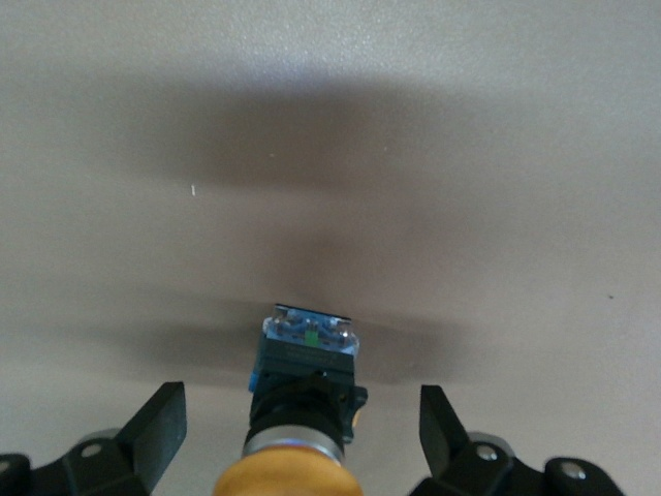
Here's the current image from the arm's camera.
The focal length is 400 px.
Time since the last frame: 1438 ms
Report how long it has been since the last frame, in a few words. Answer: 1438 ms
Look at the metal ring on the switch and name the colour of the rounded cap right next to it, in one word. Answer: Yellow
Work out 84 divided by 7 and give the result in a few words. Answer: It is 12
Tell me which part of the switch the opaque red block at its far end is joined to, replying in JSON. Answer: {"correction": "the block at the far end is clear bluish, not opaque red", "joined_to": "dark body"}
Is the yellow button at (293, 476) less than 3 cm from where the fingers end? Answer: No.
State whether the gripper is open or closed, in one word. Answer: Open
